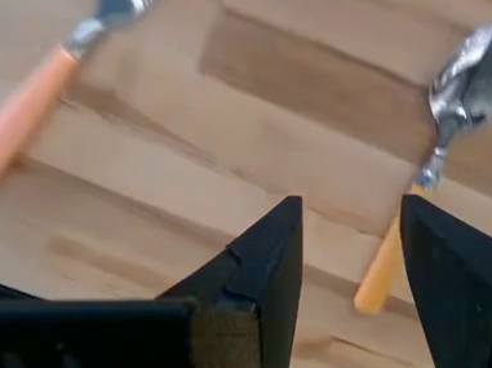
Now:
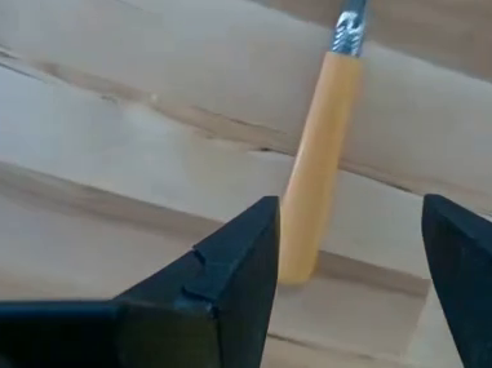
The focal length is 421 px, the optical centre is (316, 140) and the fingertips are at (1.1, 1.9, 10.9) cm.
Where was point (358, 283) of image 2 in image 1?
[408, 317]
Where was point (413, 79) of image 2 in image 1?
[464, 199]
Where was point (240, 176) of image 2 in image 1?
[349, 247]
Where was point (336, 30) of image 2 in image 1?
[421, 167]
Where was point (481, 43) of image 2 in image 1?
out of view
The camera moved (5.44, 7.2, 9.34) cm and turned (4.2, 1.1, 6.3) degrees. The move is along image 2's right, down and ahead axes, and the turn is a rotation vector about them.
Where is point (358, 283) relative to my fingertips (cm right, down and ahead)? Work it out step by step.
Same point in image 1: (408, 317)
Lens distortion: small
Without the rotation = (408, 317) rotated by (-4.2, -1.1, -6.3) degrees = (424, 342)
Shift in x = 424 - 358 = 66 px
Pixels from centre = 424 - 316 = 108 px
Depth = (focal length · move right - pixels from centre · move ahead) / shift = (421 · 5.44 - 108 · 9.34) / 66 = (2290.24 - 1008.72) / 66 = 1281.52 / 66 = 19.4 cm
Right of the camera = (x - centre x) · depth / focal length = (358 - 316) · 19.4 / 421 = 1.9 cm
Down from the camera = (y - centre y) · depth / focal length = (283 - 140) · 19.4 / 421 = 6.6 cm
Offset = (right, down, depth) - fingertips = (1.9, 6.6, 19.4) - (1.1, 1.9, 10.9) = (0.8, 4.7, 8.5) cm
Would closing now pinch that exact spot? no
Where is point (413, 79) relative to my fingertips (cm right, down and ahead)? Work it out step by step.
Same point in image 1: (464, 199)
Lens distortion: small
Without the rotation = (464, 199) rotated by (-4.2, -1.1, -6.3) degrees = (464, 214)
Shift in y = 214 - 79 = 135 px
Pixels from centre = 214 - 140 = 74 px
Depth = (focal length · move down - pixels from centre · move ahead) / shift = (421 · 7.2 - 74 · 9.34) / 135 = (3031.2 - 691.16) / 135 = 2340.04 / 135 = 17.3 cm
Right of the camera = (x - centre x) · depth / focal length = (413 - 316) · 17.3 / 421 = 4.0 cm
Down from the camera = (y - centre y) · depth / focal length = (79 - 140) · 17.3 / 421 = -2.5 cm
Offset = (right, down, depth) - fingertips = (4.0, -2.5, 17.3) - (1.1, 1.9, 10.9) = (2.9, -4.4, 6.4) cm
Would closing now pinch that exact spot? no
